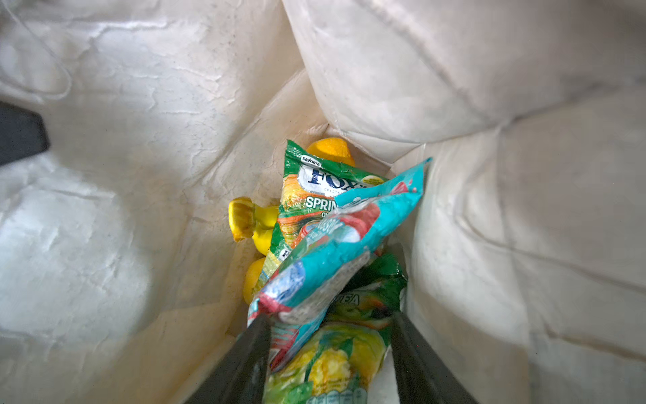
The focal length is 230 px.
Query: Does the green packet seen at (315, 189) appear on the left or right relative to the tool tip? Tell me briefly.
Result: Left, that's it.
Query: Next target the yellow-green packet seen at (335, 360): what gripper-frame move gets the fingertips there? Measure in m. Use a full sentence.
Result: The yellow-green packet seen at (335, 360) is 0.004 meters to the right, 0.043 meters down and 0.011 meters forward.
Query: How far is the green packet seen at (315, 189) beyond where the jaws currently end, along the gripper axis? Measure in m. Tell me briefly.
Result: Something like 0.137 meters.
